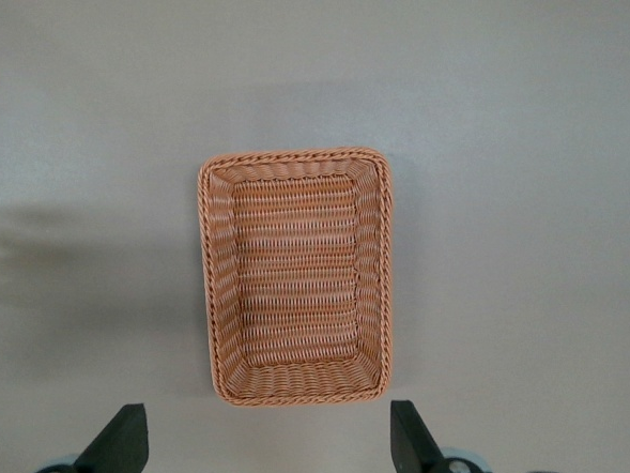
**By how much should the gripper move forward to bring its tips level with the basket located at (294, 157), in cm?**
37.7

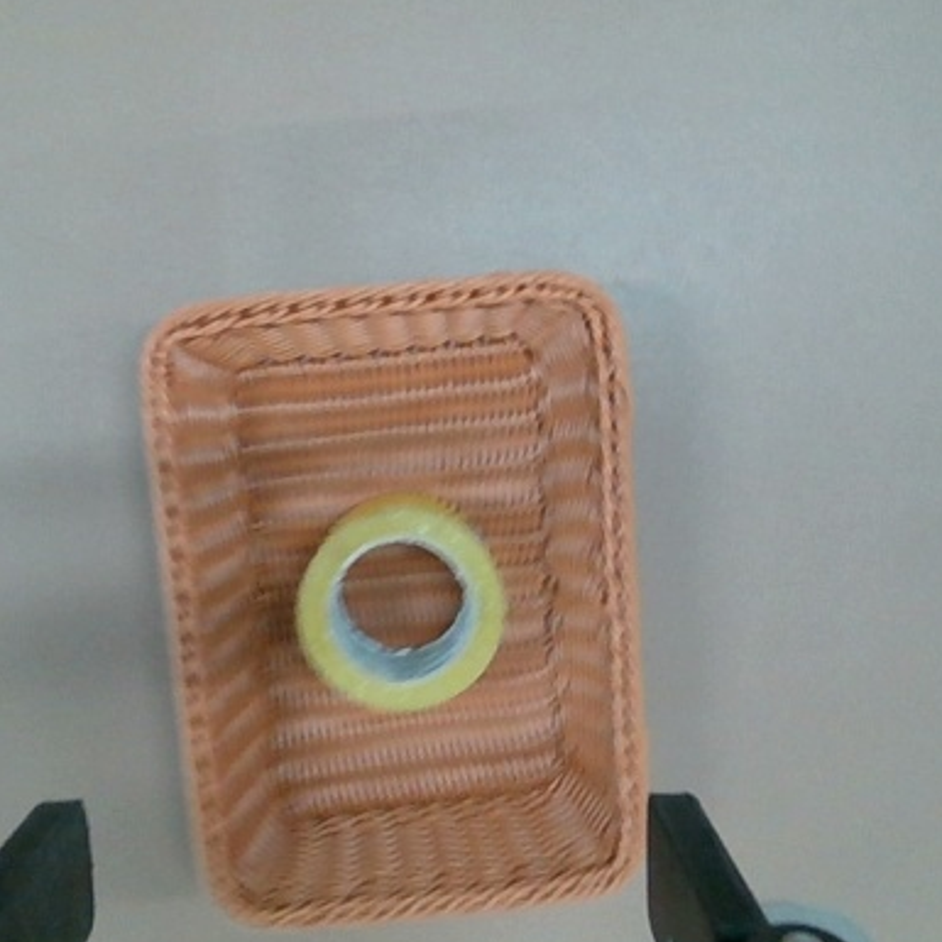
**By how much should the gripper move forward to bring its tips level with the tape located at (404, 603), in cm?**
38.7

